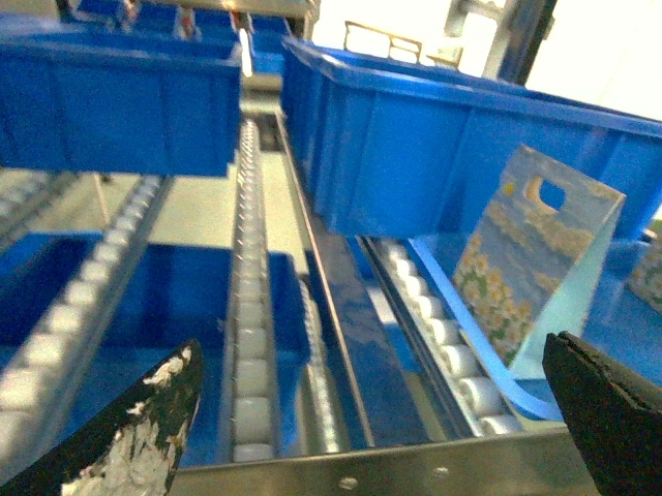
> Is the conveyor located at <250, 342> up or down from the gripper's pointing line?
down
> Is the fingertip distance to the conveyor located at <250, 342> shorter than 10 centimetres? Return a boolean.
false
